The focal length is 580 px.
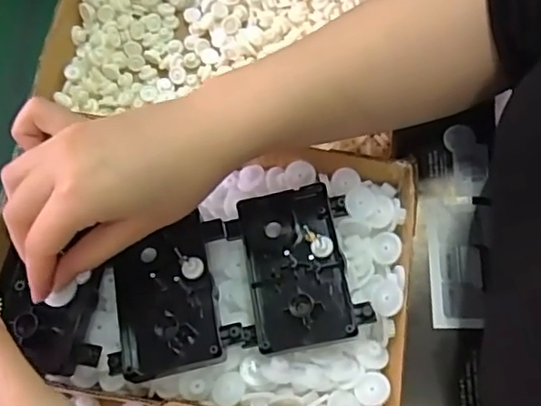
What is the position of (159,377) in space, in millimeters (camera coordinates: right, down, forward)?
(-67, 106, 353)

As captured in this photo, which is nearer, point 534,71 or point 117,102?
point 534,71

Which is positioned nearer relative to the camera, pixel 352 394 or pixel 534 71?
pixel 534 71

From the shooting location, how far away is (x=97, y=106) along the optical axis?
43.3 centimetres

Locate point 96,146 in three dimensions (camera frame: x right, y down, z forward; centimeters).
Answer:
(-8.9, -2.9, 29.5)

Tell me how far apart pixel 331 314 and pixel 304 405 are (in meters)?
0.06

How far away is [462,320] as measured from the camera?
1.304 ft

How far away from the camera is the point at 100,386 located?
0.36 metres

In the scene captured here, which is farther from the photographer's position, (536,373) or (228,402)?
(536,373)

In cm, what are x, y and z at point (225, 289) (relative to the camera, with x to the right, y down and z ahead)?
(-3.0, 5.8, 38.8)

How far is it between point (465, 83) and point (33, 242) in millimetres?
261

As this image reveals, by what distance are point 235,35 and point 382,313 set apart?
241mm

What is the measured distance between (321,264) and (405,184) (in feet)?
0.25

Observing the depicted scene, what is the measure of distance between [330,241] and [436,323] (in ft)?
0.33

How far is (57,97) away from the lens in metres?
0.42

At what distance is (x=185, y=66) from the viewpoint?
45.4 centimetres

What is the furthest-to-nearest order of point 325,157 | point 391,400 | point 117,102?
point 117,102 → point 325,157 → point 391,400

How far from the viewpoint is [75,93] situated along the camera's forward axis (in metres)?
0.43

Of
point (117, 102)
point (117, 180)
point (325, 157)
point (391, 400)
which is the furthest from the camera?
point (117, 102)

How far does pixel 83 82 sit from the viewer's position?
1.415 feet

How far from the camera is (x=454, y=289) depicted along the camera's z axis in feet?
1.33

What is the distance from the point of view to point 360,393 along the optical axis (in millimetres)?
349
